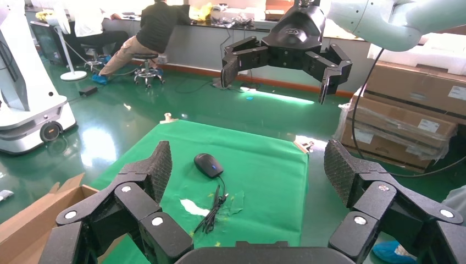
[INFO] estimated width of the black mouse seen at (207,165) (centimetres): 6
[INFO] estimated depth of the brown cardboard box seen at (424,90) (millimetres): 1582
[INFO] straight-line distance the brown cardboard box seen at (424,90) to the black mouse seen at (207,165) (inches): 65
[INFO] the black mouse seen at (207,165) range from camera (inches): 28
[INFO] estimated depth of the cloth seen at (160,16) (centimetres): 279
